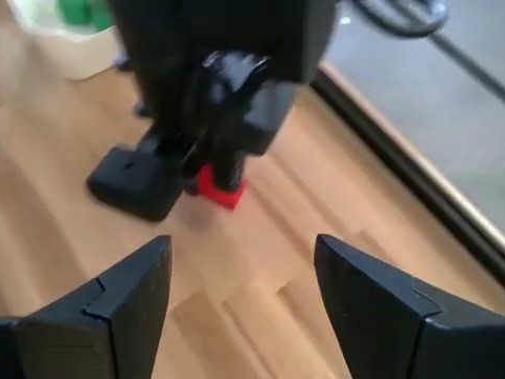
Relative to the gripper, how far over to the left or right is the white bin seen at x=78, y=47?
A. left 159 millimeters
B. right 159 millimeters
A.
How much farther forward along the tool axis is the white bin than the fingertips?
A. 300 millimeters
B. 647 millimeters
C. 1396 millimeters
A.
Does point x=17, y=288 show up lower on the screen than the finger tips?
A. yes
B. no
A.
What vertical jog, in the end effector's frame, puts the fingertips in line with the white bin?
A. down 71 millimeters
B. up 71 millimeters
B.
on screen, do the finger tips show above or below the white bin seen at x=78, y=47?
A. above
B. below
B.
